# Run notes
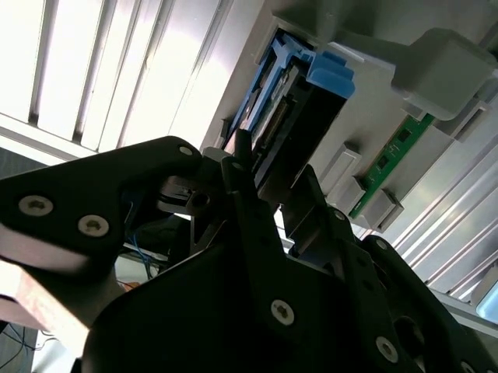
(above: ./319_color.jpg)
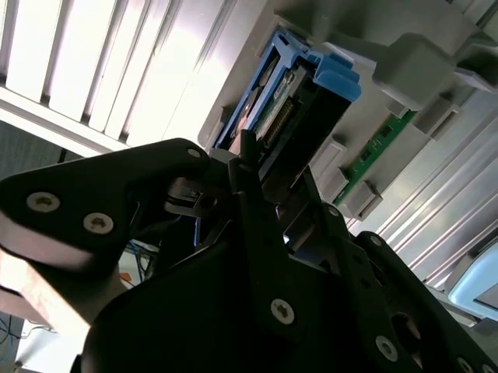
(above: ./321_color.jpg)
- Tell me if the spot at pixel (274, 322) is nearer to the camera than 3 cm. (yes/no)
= No.
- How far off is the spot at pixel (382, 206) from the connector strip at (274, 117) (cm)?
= 27.0
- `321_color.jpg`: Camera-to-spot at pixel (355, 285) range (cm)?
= 8.3
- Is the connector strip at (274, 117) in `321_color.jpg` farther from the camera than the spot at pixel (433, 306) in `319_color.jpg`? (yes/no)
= Yes.
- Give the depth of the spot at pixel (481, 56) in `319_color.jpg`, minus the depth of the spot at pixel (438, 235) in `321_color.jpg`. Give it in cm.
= -26.6
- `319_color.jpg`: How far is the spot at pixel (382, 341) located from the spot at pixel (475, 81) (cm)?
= 11.1
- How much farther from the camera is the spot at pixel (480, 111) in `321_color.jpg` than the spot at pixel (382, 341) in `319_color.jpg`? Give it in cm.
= 23.5
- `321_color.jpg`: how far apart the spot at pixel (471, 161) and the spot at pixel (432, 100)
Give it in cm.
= 9.7
